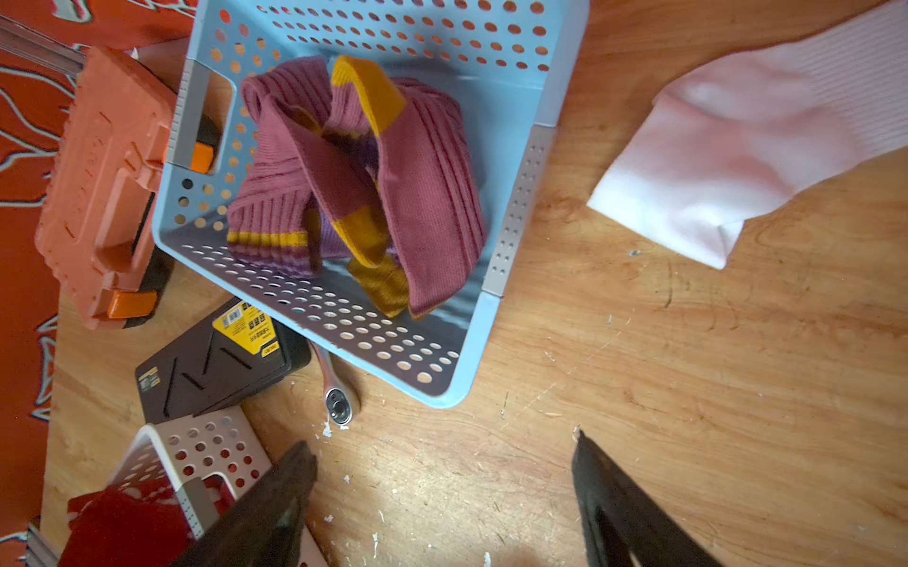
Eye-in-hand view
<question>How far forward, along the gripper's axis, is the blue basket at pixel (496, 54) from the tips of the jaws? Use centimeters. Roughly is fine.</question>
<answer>~19 centimeters</answer>
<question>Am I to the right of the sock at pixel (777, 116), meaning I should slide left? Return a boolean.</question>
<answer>False</answer>
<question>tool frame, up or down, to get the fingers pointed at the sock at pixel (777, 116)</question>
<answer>Up</answer>
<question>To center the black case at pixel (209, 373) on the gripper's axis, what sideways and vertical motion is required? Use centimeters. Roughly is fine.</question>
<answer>Left 25 centimeters / down 15 centimeters</answer>
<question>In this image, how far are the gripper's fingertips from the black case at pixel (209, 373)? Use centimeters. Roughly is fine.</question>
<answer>~35 centimeters</answer>
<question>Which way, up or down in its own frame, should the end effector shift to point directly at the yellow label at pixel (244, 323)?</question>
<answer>Down</answer>
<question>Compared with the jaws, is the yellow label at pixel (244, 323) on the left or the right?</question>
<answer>Left</answer>
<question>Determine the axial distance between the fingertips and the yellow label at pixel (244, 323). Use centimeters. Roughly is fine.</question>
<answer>~20 centimeters</answer>
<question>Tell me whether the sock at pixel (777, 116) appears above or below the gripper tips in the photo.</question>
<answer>Above</answer>
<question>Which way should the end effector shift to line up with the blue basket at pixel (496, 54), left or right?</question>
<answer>Right</answer>
